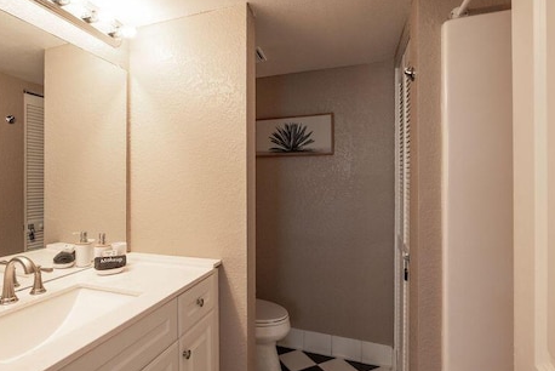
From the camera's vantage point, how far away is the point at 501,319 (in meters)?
1.29

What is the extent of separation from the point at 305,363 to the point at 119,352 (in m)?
1.80

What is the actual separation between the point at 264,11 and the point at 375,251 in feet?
5.76

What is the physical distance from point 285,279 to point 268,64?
5.54ft

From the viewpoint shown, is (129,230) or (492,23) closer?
(492,23)

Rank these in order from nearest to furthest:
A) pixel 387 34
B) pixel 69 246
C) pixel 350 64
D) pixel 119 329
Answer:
pixel 119 329 → pixel 69 246 → pixel 387 34 → pixel 350 64

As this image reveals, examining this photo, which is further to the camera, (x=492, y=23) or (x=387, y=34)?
(x=387, y=34)

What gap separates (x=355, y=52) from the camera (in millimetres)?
2155

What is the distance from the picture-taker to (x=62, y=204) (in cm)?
132

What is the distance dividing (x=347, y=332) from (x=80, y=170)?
214cm

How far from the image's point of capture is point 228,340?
5.05 feet

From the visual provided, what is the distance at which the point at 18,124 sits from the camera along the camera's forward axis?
1099 millimetres

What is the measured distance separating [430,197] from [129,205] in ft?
4.90

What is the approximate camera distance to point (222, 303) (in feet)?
5.05

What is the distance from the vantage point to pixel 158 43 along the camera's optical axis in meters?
1.60

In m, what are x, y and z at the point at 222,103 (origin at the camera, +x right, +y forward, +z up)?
(-0.29, 1.51, 0.41)

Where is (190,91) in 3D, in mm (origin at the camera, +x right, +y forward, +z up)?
(-459, 1545, 490)

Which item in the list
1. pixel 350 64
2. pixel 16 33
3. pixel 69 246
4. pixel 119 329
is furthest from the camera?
pixel 350 64

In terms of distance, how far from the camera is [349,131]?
7.85 ft

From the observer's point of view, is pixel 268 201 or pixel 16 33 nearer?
pixel 16 33

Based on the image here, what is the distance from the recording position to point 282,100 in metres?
2.54

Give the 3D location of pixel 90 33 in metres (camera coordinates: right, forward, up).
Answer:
(-0.94, 1.41, 0.76)

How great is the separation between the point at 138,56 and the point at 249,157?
870 millimetres
